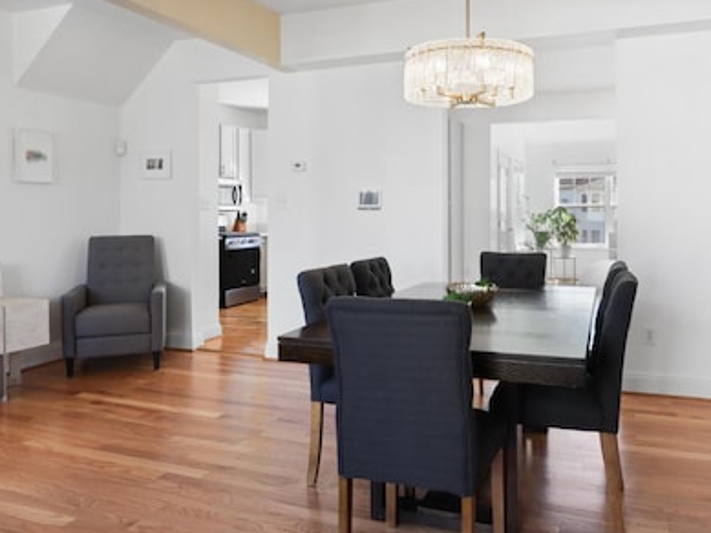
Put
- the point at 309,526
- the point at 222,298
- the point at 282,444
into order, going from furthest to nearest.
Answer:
the point at 222,298
the point at 282,444
the point at 309,526

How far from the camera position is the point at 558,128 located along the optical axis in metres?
10.2

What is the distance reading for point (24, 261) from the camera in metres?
5.09

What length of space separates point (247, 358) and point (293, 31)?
265 centimetres

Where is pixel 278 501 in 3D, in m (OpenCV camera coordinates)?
(-0.31, 0.97, 2.74)

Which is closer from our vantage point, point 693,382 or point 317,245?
point 693,382

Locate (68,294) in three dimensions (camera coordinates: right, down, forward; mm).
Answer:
(-2142, 201, 4953)

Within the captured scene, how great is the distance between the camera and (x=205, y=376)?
484cm

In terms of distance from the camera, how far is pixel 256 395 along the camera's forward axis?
4.30 meters

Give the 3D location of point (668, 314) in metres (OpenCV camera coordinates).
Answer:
(2.02, 0.31, 3.99)

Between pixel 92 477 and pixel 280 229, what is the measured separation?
8.63 ft

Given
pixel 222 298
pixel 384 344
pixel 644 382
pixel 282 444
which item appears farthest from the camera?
pixel 222 298

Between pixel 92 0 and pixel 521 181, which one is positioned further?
pixel 521 181

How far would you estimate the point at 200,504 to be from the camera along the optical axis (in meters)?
2.73

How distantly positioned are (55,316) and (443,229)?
10.6 ft

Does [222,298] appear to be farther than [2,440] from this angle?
Yes

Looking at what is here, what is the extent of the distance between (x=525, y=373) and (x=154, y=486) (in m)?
1.80

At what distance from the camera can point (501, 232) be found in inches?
335

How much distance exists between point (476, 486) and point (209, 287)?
4434 mm

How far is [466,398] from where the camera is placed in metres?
1.84

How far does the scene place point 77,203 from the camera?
552 cm

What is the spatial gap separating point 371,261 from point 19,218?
9.93 feet

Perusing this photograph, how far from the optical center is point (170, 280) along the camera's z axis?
19.0ft
